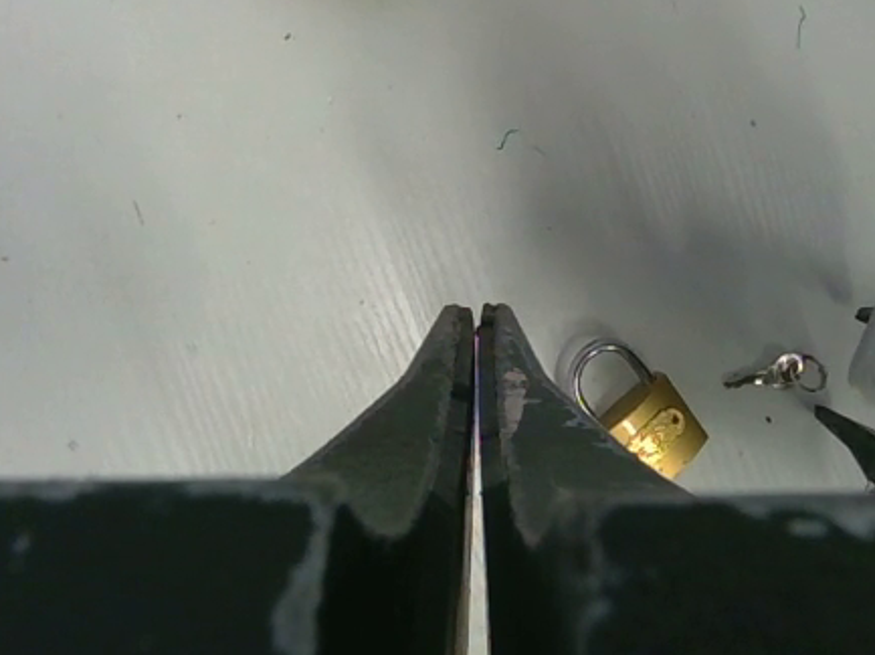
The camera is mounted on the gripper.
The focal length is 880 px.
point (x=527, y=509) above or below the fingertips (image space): below
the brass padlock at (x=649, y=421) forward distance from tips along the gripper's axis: 58 mm
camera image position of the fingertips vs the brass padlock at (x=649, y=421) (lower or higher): higher
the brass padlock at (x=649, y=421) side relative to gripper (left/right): right
